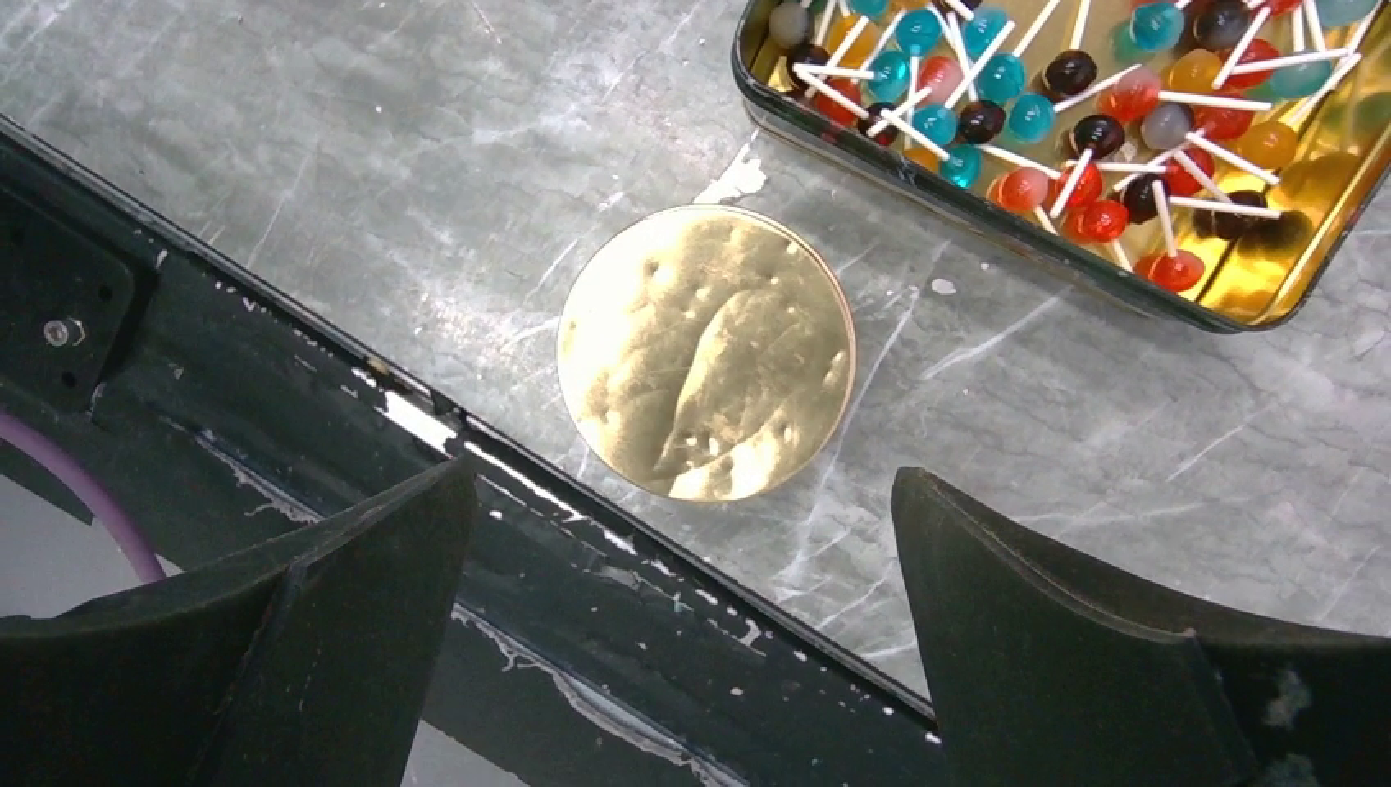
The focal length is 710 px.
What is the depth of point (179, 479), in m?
0.29
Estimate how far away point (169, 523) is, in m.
0.29
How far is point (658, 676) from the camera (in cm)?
28.7
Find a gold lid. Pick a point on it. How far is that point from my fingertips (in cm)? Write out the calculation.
Where the fingertips would meet: at (680, 479), depth ≈ 14.9 cm
Gold lid: at (707, 328), depth ≈ 19.4 cm
Forward = object depth − fingertip depth = 19.4 − 14.9 = 4.5 cm
Right of the fingertips ≈ 0.6 cm
Down from the fingertips ≈ -3.5 cm
Straight-line distance = √(forward² + right² + down²) = √(4.5² + 0.6² + (-3.5)²) = 5.7 cm
